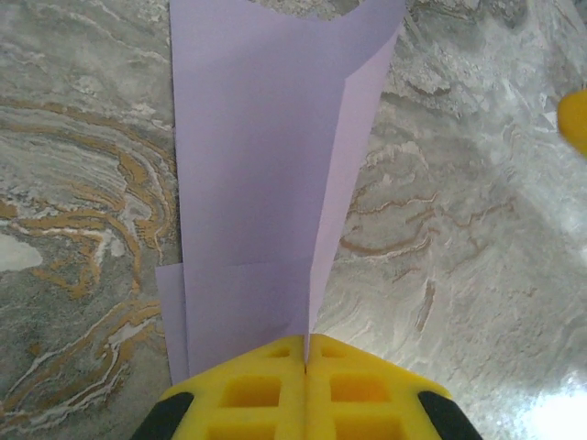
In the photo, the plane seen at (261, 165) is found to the left of the gripper.
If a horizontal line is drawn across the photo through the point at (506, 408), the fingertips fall above it.
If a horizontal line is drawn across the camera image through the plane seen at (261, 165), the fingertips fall below it.
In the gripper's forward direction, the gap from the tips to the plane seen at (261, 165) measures 5.3 centimeters.
